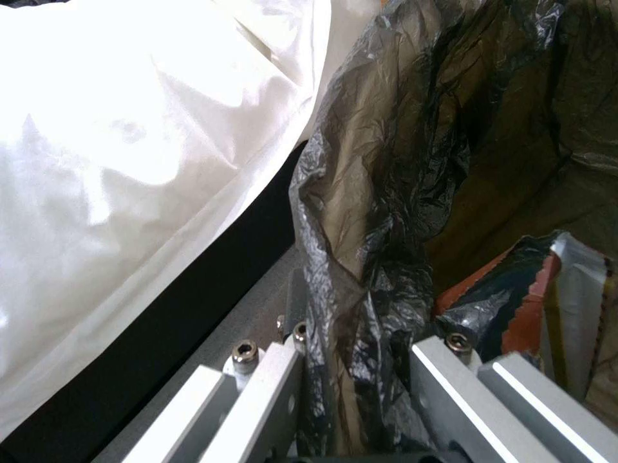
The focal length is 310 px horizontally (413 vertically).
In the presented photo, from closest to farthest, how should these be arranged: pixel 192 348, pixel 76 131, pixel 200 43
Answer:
pixel 76 131 < pixel 200 43 < pixel 192 348

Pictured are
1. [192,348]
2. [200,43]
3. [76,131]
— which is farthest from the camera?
[192,348]

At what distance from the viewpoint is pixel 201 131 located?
1.135 feet

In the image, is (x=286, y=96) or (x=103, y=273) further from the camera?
(x=286, y=96)

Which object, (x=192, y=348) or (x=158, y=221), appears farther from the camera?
(x=192, y=348)

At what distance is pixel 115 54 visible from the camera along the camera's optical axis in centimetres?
29.7

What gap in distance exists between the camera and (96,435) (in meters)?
0.380

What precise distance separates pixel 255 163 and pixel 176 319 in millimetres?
195

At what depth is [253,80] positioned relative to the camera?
378 mm

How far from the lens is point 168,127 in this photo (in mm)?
323

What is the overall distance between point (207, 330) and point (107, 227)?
231mm

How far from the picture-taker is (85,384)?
353mm

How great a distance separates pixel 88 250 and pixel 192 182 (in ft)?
0.359

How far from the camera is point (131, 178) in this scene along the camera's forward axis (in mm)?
304

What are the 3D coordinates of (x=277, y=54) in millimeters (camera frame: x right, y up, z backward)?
(-39, 171, -397)

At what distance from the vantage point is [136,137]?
30.5 cm

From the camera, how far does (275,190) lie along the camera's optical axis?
516 millimetres

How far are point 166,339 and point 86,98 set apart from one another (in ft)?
0.809

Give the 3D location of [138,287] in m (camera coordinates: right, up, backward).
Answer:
(-0.181, -0.041, -0.334)

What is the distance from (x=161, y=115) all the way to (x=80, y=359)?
0.203 metres

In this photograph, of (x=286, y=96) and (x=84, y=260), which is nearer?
(x=84, y=260)

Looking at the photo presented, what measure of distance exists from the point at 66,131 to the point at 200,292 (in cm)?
22.7

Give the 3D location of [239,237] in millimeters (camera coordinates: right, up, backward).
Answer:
(-106, -3, -483)
